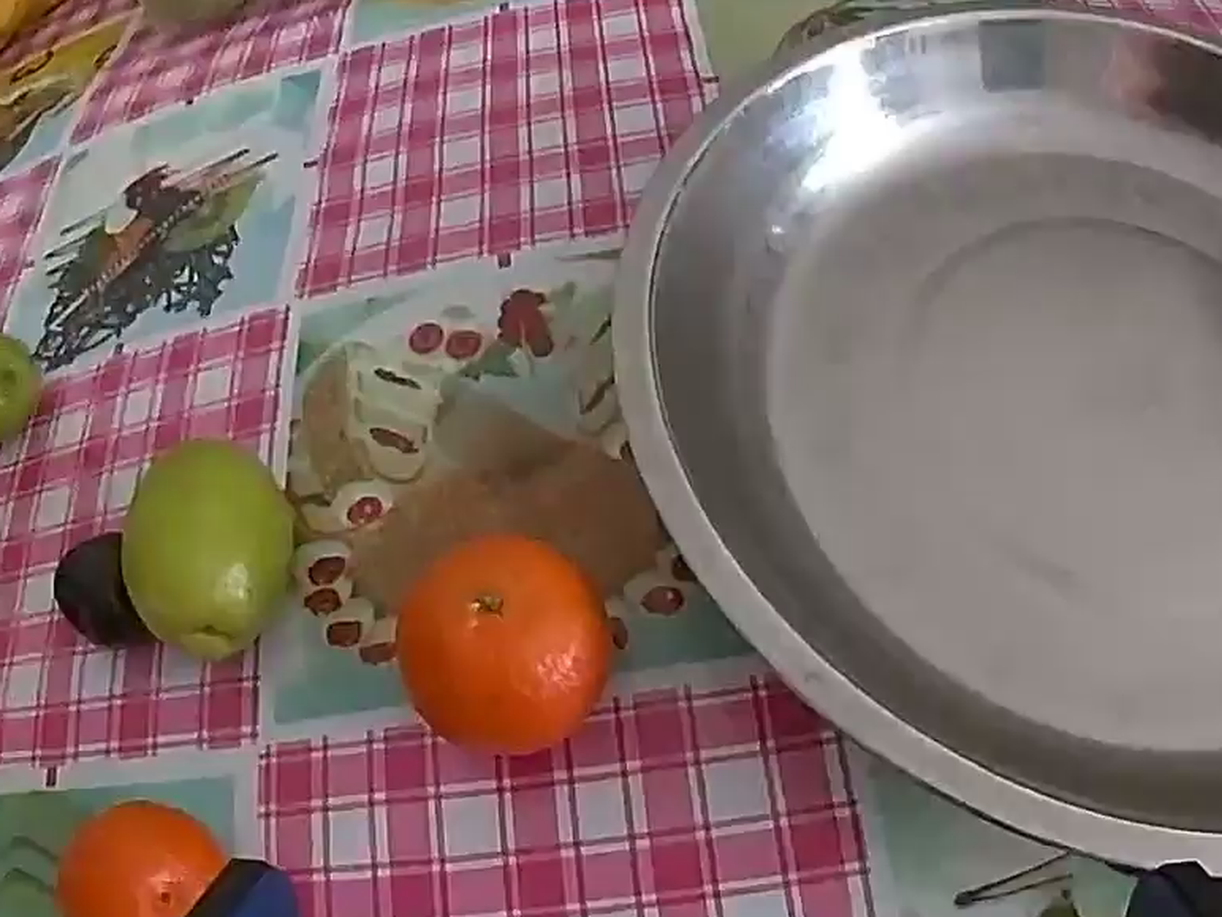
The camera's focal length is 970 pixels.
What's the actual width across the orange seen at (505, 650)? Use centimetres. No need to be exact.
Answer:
Probably around 4 cm.
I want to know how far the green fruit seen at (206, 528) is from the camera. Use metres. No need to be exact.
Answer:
It's 0.18 m away.
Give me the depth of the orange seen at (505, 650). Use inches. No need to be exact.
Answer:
The orange seen at (505, 650) sits about 6 in away.
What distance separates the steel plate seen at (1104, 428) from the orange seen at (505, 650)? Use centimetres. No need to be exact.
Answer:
roughly 14 cm
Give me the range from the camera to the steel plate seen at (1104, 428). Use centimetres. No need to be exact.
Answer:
Approximately 21 cm.
